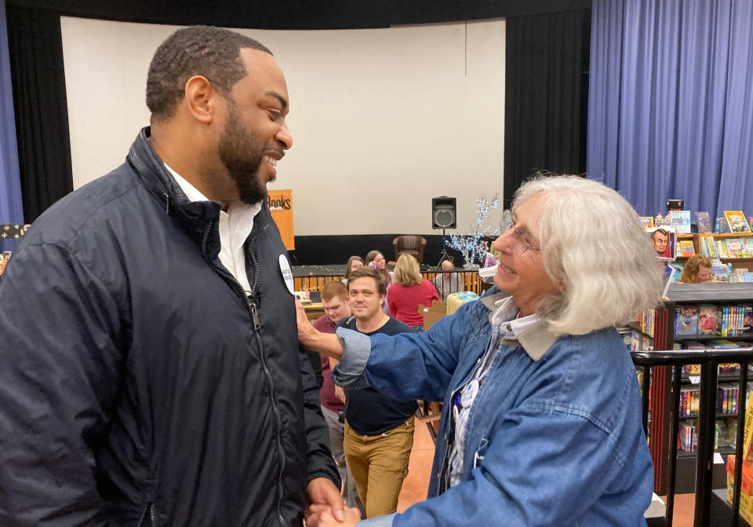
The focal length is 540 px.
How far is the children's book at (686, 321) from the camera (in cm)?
364.6
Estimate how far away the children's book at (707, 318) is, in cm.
366.8
